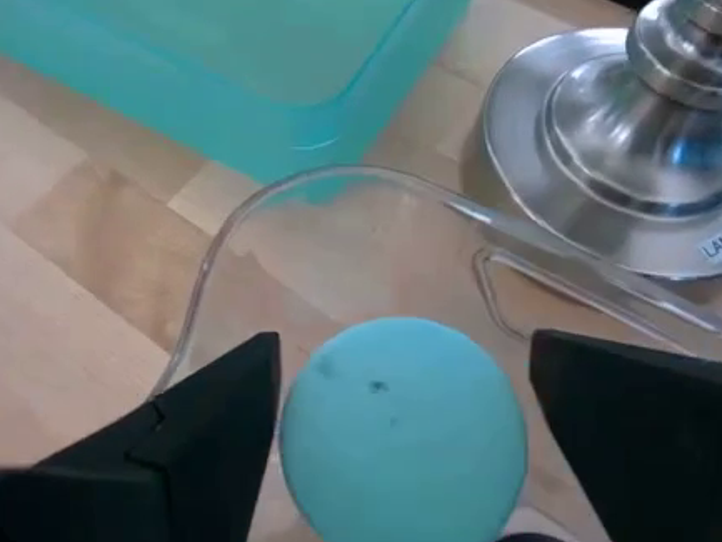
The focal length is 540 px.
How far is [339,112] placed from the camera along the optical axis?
7.09 inches

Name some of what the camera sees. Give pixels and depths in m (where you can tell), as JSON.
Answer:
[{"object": "mint-green cap", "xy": [402, 416], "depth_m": 0.093}, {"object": "clear tray", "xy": [329, 192]}]

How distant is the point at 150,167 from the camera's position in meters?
0.24

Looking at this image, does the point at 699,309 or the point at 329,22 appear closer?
the point at 699,309

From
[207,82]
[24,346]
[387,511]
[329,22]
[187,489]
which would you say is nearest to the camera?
[187,489]

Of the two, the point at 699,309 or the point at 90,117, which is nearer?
the point at 699,309

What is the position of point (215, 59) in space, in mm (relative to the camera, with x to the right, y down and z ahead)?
(-74, -108, 274)

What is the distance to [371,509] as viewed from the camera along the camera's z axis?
0.09 metres

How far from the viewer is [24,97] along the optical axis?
0.862 ft

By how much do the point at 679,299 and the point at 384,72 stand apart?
0.14 m

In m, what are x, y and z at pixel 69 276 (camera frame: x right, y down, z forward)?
(-0.119, 0.002, 0.220)

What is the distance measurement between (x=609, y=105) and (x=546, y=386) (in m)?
0.13

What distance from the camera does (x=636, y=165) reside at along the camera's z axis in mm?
192

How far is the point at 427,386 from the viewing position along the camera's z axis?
0.311ft

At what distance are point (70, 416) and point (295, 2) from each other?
9.12 inches

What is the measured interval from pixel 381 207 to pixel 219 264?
0.07 meters

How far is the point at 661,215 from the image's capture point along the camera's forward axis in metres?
0.19

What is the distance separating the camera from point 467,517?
0.288ft
